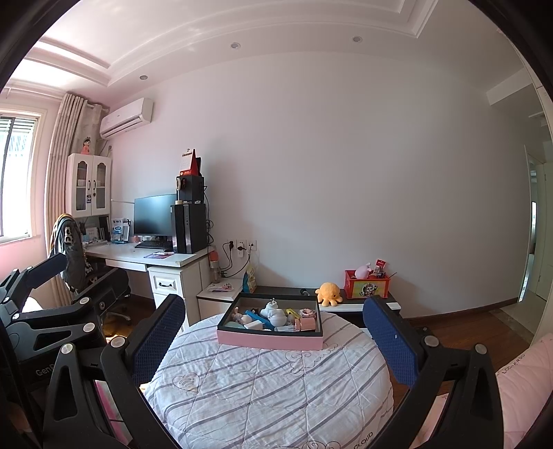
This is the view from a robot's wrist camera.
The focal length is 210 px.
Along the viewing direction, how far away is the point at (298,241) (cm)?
168
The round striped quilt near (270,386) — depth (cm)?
37
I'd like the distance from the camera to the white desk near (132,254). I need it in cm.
146
